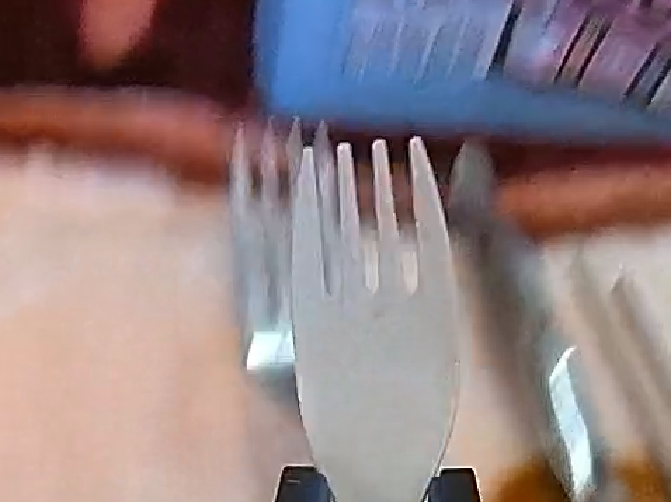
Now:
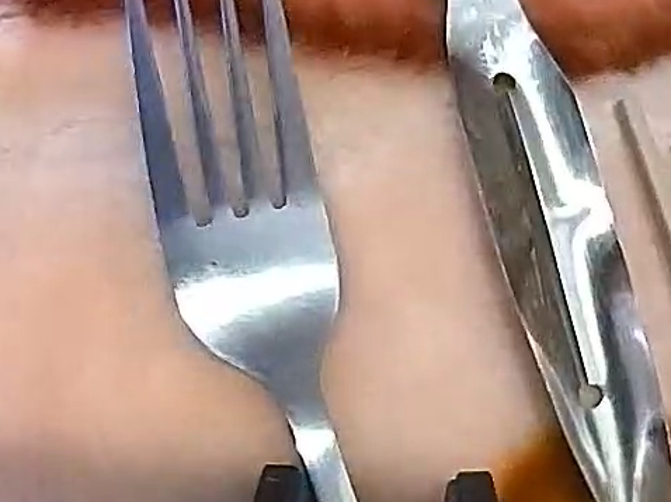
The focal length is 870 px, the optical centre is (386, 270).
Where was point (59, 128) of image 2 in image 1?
[197, 253]
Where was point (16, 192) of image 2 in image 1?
[167, 287]
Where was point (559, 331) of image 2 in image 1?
[536, 395]
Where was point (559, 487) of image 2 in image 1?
[542, 499]
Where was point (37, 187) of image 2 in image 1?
[181, 285]
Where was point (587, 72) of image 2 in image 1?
[550, 242]
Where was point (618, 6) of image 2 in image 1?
[572, 203]
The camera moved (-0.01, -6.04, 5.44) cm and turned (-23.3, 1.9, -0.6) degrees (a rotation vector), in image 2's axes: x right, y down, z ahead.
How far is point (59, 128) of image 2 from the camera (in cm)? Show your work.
In image 1: (197, 253)
Lens distortion: too large to triangulate
Estimated depth ≈ 12.4 cm
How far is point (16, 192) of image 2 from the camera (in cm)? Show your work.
In image 1: (167, 287)
Lens distortion: too large to triangulate
Estimated depth ≈ 12.0 cm
